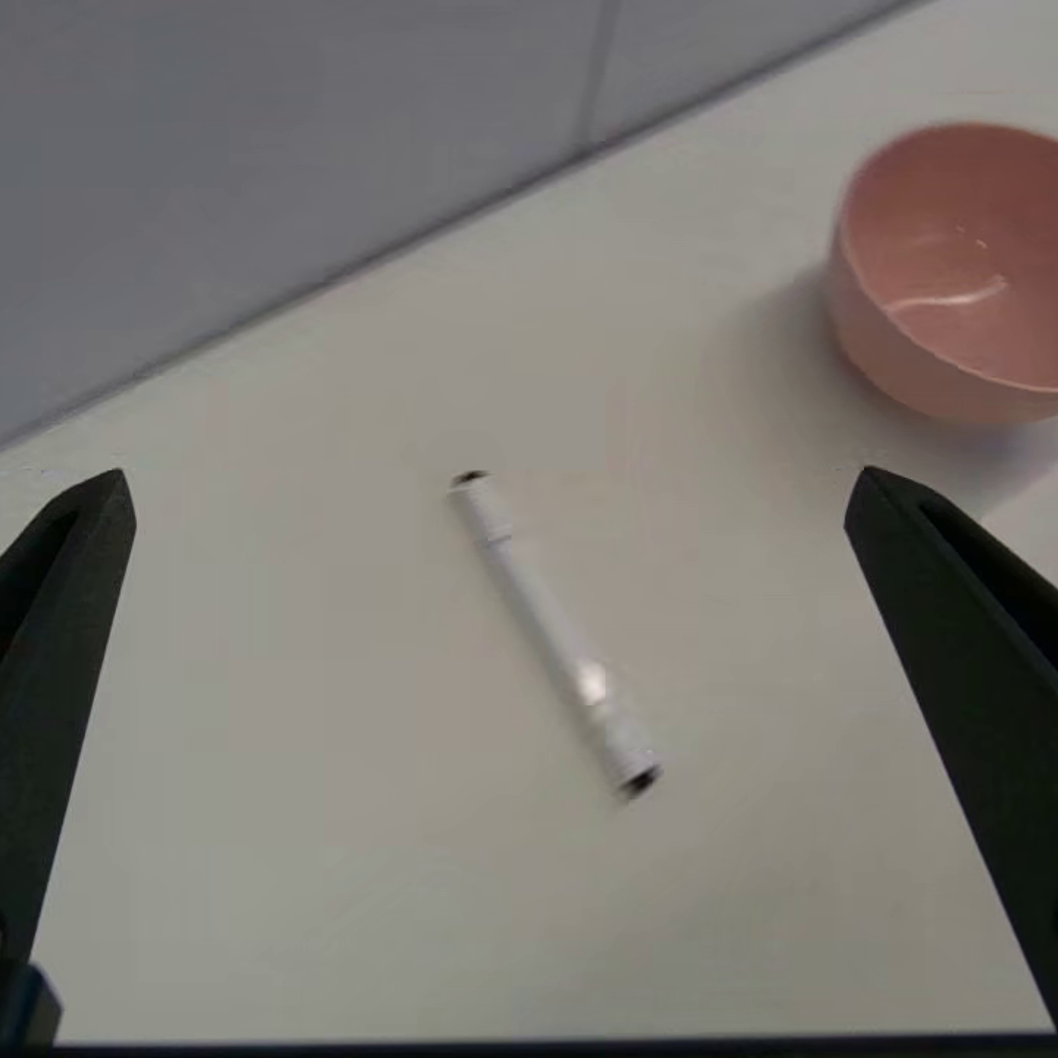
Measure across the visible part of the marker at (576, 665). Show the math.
Real span ≈ 15.8 cm
Opposite edges: (463, 474), (648, 786)
Span in pixels = √((648 - 463)² + (786 - 474)²) = 363 px
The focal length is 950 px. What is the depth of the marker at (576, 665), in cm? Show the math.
Distance from the camera = focal length · real span / span in pixels = 950 · 15.8 / 363 = 41.3 cm
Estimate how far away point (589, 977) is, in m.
0.355
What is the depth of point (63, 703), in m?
0.094
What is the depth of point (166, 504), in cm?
44.0
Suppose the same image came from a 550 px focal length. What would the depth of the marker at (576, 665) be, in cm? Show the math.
Distance from the camera = focal length · real span / span in pixels = 550 · 15.8 / 363 = 23.9 cm
